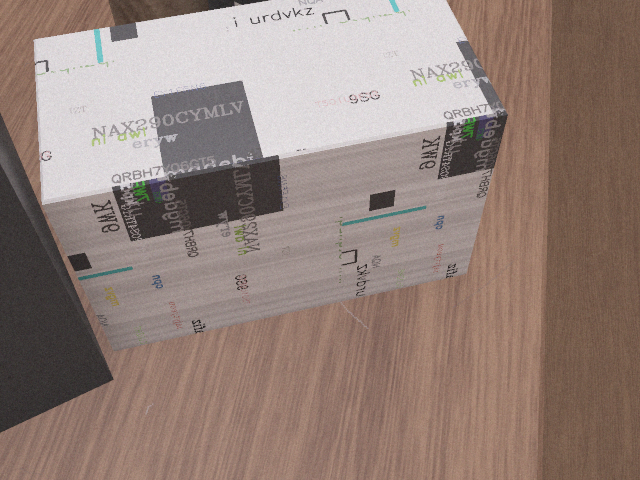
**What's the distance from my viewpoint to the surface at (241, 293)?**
24.9 centimetres

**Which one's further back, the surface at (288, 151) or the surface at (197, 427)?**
The surface at (197, 427)

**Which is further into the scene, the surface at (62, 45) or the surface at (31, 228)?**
The surface at (62, 45)

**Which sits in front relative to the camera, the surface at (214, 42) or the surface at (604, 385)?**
The surface at (214, 42)

